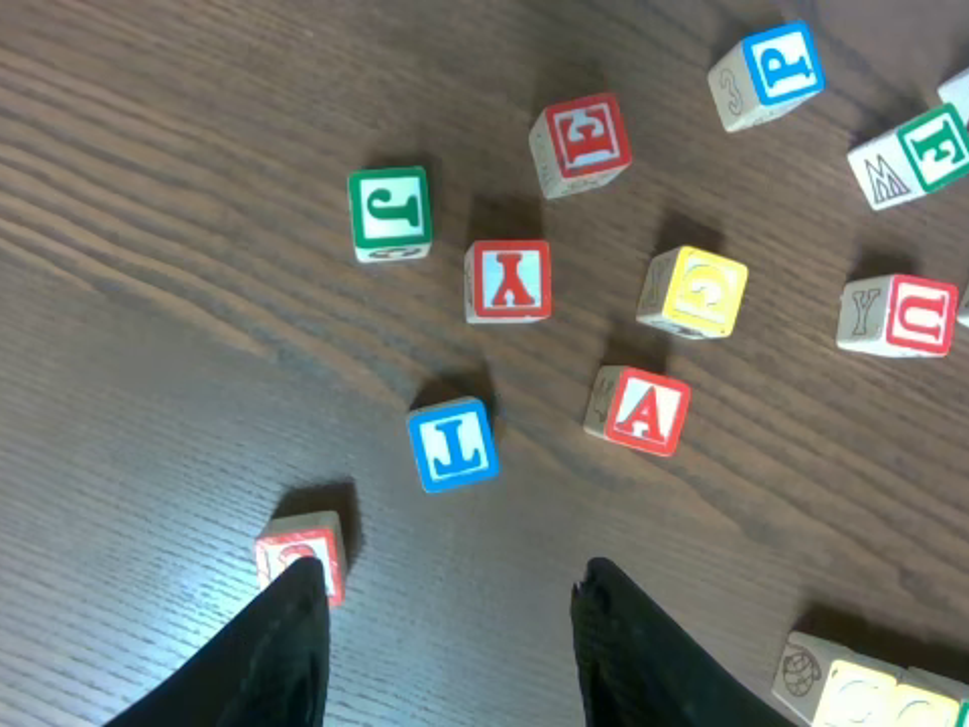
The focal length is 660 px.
- Depth to the green-lettered block at (386, 190), please.
- 250 millimetres
- Depth to the yellow block at (709, 279), please.
- 261 millimetres
- How much do I need to move up or down, in my own frame, to center the gripper on the green-lettered block at (386, 190)?
- up 21 millimetres
- Is the green-lettered block at (386, 190) on the left or right of the gripper as seen in the photo?
- left
